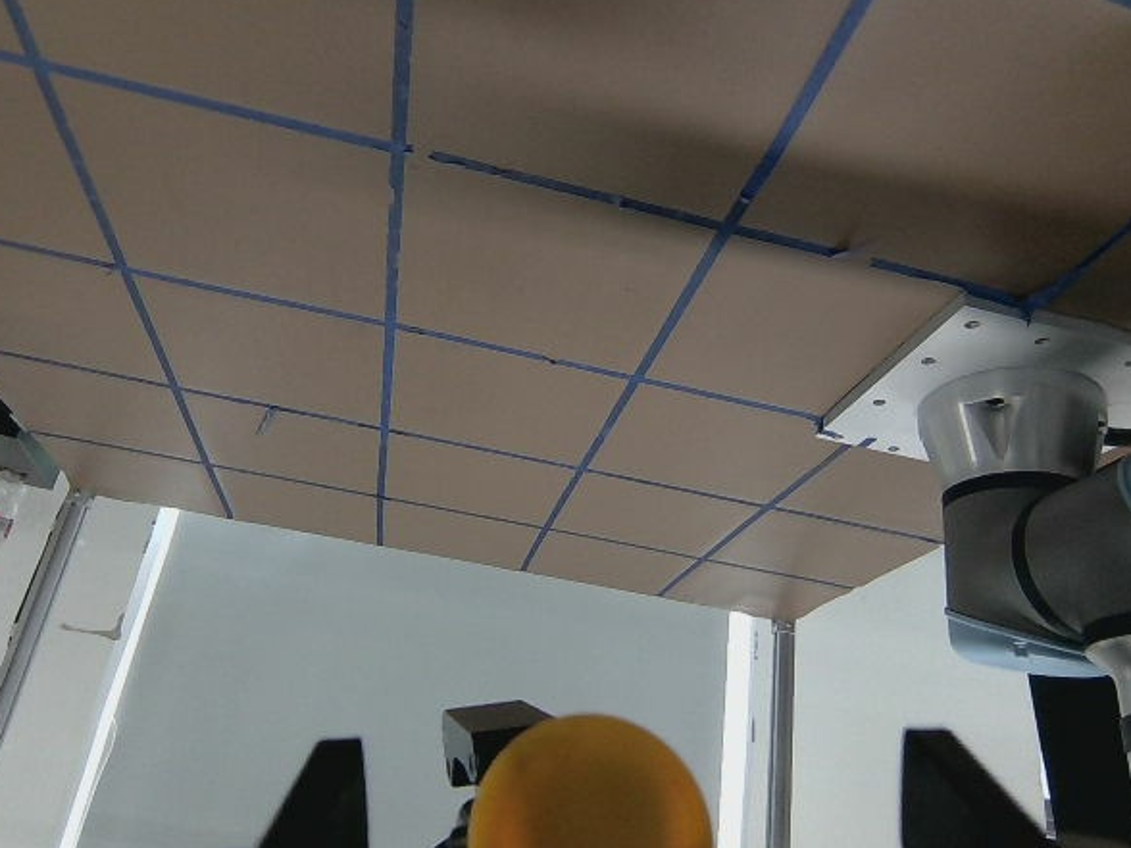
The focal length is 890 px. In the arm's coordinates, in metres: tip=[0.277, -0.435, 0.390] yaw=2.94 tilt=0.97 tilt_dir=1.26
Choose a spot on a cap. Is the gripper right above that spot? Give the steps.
Cap: pixel (593, 812)
Going straight down, the gripper lands: above the picture
Gap right in the picture ≈ -0.005 m
Gap up in the picture ≈ -0.017 m
Picture right, in the arm's axes = (cos(yaw), sin(yaw)) = (cos(2.94), sin(2.94)) = (-0.980, 0.200)
Picture up, in the arm's axes = (-sin(yaw), cos(yaw)) = (-0.200, -0.980)
Move = gap right × picture right + gap up × picture up = -0.005 × (-0.980, 0.200) + (-0.017) × (-0.200, -0.980) = (0.008, 0.016) m
Target = tip + move = (0.277, -0.435) + (0.008, 0.016) = (0.285, -0.419) m
Length of the move = √(0.008² + 0.016²) = 0.018 m
Lined up (within 0.02 m)? 0.018 < 0.02, so yes
